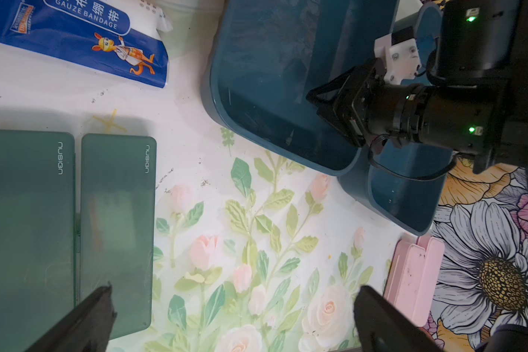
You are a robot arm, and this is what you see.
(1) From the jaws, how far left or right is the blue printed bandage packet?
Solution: left: 14.6 cm
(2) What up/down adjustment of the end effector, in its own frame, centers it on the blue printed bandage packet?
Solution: up: 9.6 cm
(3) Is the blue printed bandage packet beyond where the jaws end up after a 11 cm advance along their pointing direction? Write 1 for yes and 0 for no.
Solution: 1
